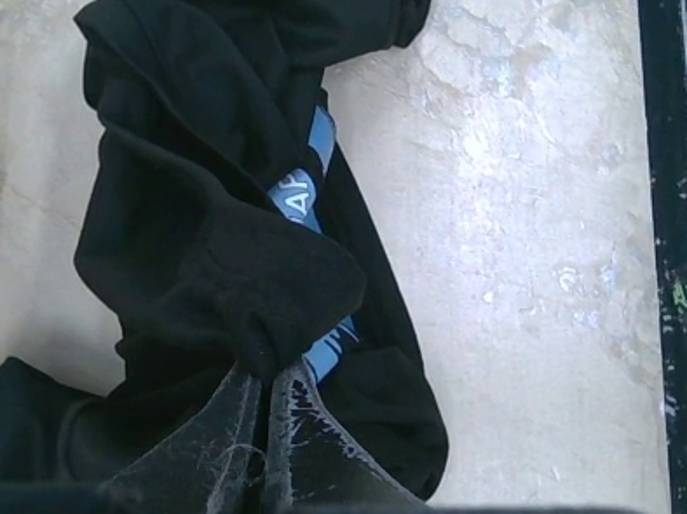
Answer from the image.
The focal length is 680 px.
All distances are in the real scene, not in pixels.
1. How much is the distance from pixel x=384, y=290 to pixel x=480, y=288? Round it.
5 centimetres
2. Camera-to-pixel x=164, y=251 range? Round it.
25 centimetres
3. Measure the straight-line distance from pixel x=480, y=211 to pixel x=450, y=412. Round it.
11 centimetres
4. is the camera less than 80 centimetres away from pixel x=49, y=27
Yes
